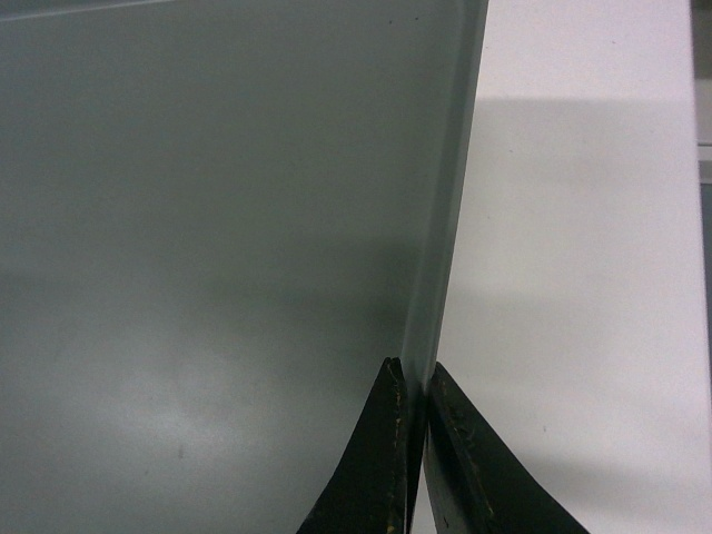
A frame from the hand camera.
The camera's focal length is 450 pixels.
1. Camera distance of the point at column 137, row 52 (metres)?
Around 0.172 metres.
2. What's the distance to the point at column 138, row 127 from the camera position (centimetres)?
I'd estimate 15.9 centimetres.
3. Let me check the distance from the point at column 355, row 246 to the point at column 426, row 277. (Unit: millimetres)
Somewhere around 21 millimetres.
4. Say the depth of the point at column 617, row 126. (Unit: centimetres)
Its depth is about 24.1 centimetres.
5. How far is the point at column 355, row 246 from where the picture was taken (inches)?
Estimated at 4.8 inches.
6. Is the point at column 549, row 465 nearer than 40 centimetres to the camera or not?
Yes
